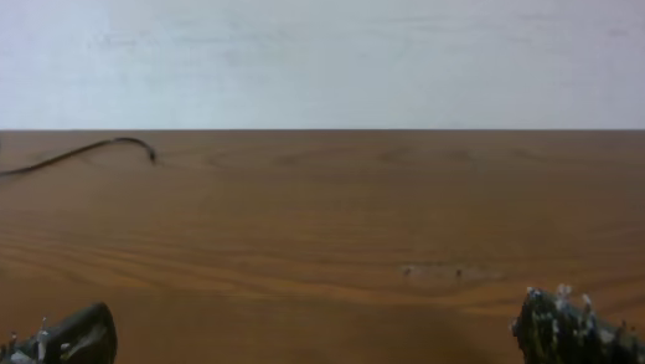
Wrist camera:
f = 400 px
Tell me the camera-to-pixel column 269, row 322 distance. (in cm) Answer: 30.7 cm
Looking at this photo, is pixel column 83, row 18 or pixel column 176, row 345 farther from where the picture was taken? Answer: Pixel column 83, row 18
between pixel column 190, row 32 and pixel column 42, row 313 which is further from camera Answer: Pixel column 190, row 32
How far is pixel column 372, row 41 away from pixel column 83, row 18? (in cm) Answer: 43.4 cm
